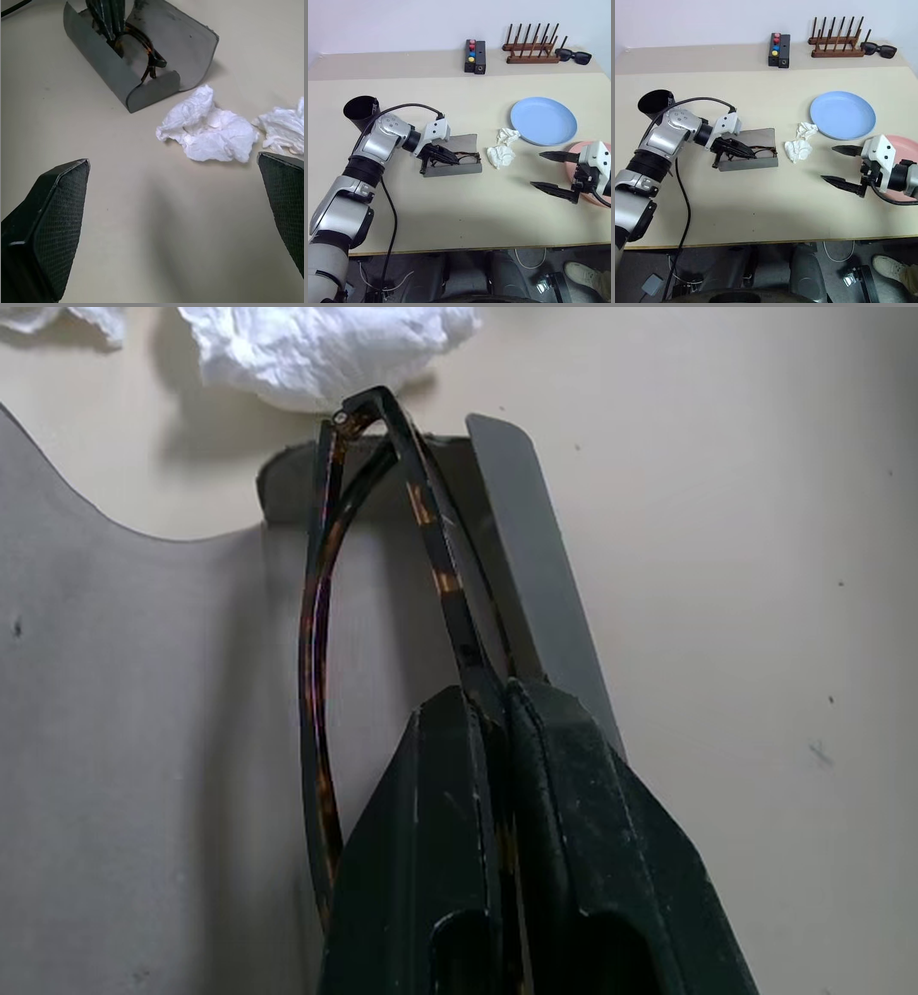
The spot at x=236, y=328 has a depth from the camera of 14.3 centimetres.
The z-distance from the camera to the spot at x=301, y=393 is 15.0 centimetres.
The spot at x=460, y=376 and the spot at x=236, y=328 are 5.6 centimetres apart.
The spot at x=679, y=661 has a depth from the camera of 14.0 centimetres.
